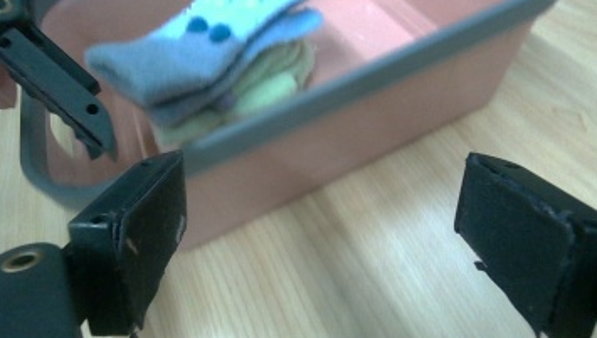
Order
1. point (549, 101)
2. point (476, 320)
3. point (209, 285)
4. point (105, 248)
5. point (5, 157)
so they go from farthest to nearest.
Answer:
point (5, 157)
point (549, 101)
point (209, 285)
point (476, 320)
point (105, 248)

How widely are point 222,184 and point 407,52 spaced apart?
3.86 inches

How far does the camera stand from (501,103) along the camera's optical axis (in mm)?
237

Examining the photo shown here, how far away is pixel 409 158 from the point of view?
22.4 centimetres

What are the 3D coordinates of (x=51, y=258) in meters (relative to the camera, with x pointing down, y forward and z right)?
(0.015, 0.059, -0.041)

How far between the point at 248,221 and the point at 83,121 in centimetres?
12.8

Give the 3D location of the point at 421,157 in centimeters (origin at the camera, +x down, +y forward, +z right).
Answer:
(-0.7, 22.4, 7.4)

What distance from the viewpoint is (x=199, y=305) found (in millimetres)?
194

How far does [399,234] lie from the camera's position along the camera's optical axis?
0.200m

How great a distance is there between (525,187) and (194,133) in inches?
7.10

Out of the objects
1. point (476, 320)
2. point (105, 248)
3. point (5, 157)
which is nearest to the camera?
point (105, 248)

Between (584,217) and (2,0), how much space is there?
14.2cm

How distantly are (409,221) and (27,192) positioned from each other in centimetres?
25.6

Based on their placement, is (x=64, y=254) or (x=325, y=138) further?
(x=325, y=138)

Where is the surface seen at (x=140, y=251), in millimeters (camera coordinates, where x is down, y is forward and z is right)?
(16, 69, -30)

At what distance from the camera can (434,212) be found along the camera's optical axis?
204 millimetres

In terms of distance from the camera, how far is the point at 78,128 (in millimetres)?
99

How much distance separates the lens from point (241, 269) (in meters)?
0.201

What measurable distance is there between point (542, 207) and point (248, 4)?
0.186 meters

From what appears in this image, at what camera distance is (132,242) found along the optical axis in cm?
6.5

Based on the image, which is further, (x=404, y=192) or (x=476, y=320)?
(x=404, y=192)

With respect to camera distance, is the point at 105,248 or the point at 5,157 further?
the point at 5,157

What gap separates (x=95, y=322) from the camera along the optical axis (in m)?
0.066
